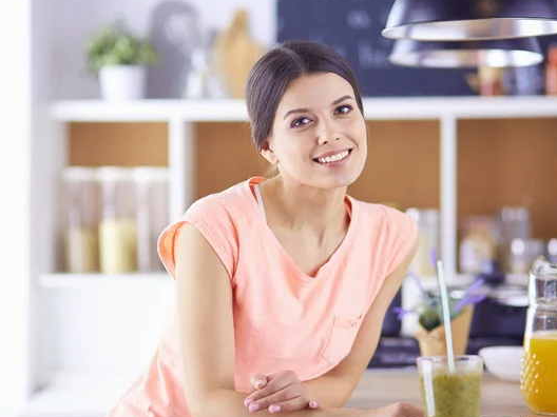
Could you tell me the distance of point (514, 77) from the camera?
12.6ft

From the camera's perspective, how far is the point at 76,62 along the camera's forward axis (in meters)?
4.05

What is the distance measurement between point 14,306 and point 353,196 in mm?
1512

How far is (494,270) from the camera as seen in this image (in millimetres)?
3656

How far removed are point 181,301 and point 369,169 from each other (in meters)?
2.54

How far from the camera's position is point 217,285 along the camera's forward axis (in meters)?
1.63

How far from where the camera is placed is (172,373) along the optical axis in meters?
1.75

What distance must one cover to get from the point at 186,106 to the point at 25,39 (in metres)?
0.68

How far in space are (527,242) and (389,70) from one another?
0.92m

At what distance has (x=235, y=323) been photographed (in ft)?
5.71

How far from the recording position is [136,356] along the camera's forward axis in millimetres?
4007

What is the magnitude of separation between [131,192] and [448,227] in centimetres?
132

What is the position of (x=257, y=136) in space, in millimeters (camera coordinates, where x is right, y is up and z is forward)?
(-40, 140, 1809)

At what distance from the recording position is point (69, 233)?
12.8 ft

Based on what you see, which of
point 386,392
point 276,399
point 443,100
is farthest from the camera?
point 443,100

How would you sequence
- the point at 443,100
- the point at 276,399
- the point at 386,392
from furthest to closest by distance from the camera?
1. the point at 443,100
2. the point at 386,392
3. the point at 276,399

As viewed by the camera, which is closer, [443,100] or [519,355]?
[519,355]

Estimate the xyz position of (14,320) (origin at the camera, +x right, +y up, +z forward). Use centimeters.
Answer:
(-108, -46, 382)

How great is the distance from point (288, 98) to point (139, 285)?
2.40 metres

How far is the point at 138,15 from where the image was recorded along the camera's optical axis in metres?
4.03

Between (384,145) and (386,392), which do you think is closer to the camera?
(386,392)

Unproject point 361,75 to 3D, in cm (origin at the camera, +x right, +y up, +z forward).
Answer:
(35, 56, 392)

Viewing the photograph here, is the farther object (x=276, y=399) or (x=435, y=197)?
(x=435, y=197)
